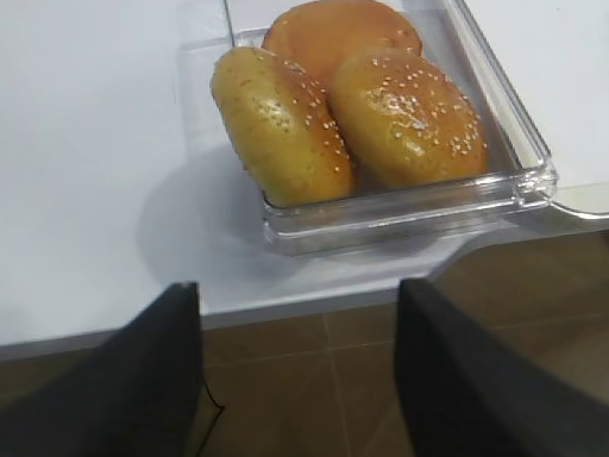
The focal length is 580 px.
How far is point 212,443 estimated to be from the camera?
100.2 cm

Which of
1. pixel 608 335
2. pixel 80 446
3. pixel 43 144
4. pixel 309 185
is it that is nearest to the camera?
pixel 80 446

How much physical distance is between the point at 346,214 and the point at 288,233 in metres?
0.027

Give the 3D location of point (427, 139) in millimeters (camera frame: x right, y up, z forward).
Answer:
(53, 38, 253)

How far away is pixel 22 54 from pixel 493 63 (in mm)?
306

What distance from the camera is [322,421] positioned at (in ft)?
3.321

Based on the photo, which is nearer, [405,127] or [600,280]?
[405,127]

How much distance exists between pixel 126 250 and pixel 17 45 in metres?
0.202

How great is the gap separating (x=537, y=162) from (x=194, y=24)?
0.841ft

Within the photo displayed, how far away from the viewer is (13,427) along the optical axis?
6.6 centimetres

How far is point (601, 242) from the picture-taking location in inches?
47.25

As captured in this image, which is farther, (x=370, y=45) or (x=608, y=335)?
(x=608, y=335)

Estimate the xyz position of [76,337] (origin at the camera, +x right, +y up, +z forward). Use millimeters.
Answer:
(-106, -50, 271)

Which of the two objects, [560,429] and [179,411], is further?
[179,411]

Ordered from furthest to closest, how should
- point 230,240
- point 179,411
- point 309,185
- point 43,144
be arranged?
point 43,144
point 230,240
point 309,185
point 179,411

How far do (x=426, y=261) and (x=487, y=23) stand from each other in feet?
0.669

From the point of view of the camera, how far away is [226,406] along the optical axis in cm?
103.4

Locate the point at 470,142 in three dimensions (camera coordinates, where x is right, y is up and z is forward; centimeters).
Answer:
(7.5, 3.9, 26.4)

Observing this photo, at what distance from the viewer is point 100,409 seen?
70 millimetres

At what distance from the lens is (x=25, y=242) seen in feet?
0.992

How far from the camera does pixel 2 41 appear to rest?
40.2cm

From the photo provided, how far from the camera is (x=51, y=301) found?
0.282m
